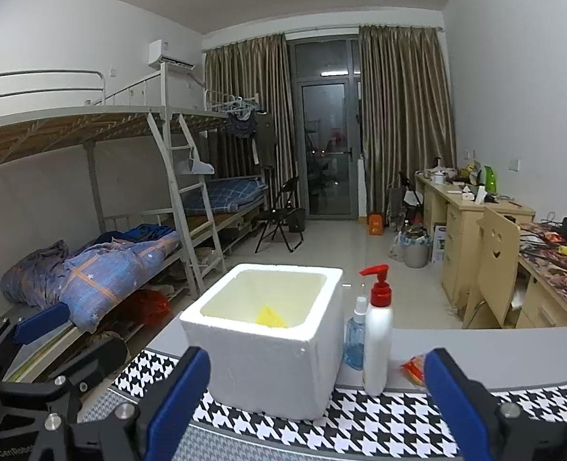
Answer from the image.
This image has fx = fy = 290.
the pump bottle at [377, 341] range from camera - 0.34 meters.
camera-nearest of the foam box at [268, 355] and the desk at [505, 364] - The foam box.
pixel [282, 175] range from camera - 3.91 meters.
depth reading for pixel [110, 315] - 1.71 meters.
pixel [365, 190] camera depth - 3.76 meters.
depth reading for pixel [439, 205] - 2.33 meters.
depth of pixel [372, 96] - 3.32 meters.
